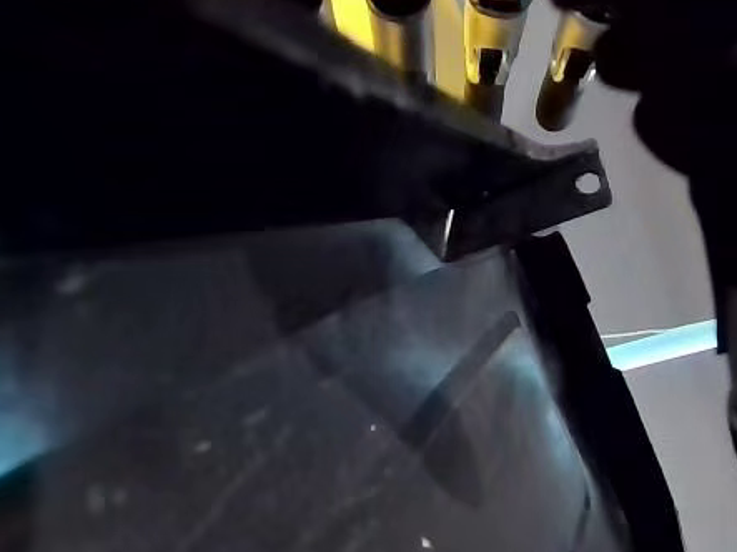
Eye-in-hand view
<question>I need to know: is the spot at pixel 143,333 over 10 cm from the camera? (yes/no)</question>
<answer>no</answer>
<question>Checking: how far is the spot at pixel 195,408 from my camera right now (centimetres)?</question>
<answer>6.7 cm</answer>
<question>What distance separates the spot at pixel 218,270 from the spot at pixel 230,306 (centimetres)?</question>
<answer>0.5 cm</answer>
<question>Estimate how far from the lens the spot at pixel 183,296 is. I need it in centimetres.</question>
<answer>7.0 cm</answer>
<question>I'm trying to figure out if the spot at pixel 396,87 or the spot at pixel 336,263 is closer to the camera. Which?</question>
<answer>the spot at pixel 396,87</answer>
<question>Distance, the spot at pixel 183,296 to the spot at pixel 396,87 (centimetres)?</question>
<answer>3.8 cm</answer>
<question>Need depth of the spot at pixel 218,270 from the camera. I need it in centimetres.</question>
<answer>7.5 cm</answer>
